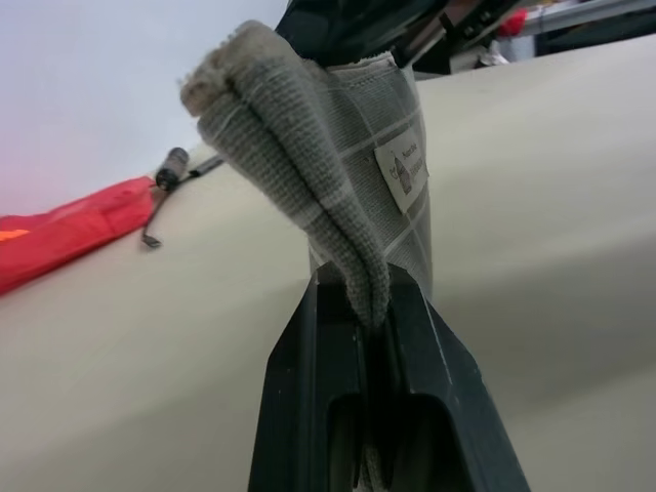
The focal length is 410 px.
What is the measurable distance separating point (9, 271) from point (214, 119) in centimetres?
47.1

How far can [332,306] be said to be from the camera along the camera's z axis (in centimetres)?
6.8

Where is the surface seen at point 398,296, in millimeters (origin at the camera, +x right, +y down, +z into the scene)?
(12, 8, 69)

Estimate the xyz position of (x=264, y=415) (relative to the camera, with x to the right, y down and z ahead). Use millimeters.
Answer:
(-9, 24, 58)

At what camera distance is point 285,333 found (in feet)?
0.215

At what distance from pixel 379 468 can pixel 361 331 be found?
24mm

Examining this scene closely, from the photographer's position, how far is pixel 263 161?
0.061 meters

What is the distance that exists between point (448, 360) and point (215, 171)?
58.7 centimetres

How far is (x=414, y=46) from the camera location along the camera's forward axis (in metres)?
0.139

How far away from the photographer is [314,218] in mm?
63

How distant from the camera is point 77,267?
0.427 m

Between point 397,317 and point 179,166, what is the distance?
1.740 feet

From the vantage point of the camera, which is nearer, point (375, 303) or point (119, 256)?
point (375, 303)

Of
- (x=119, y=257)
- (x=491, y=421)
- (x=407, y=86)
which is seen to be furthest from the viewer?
(x=119, y=257)

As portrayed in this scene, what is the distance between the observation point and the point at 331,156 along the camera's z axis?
0.063 m

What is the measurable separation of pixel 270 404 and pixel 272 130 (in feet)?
0.133

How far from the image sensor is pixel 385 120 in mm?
117

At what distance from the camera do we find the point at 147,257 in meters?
0.385

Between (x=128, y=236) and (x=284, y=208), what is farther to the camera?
(x=128, y=236)

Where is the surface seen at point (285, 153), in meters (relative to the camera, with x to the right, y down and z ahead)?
(-0.006, -0.014, 0.061)

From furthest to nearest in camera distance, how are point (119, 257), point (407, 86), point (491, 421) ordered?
1. point (119, 257)
2. point (407, 86)
3. point (491, 421)

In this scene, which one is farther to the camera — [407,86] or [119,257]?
[119,257]
